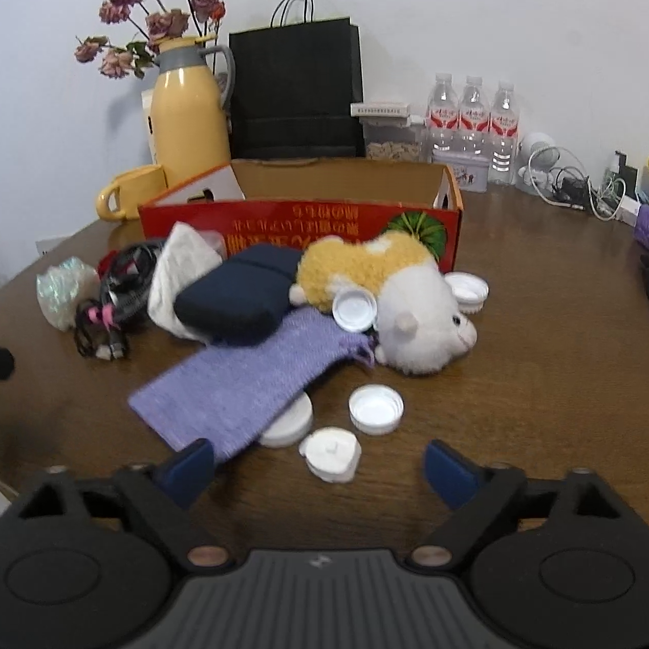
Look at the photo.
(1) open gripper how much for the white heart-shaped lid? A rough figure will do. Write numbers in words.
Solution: thirty-two millimetres
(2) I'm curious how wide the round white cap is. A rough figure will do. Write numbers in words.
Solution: thirty millimetres
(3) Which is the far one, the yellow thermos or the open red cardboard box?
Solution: the yellow thermos
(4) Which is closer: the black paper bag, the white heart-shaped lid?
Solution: the white heart-shaped lid
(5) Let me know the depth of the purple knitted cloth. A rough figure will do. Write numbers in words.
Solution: two hundred nineteen millimetres
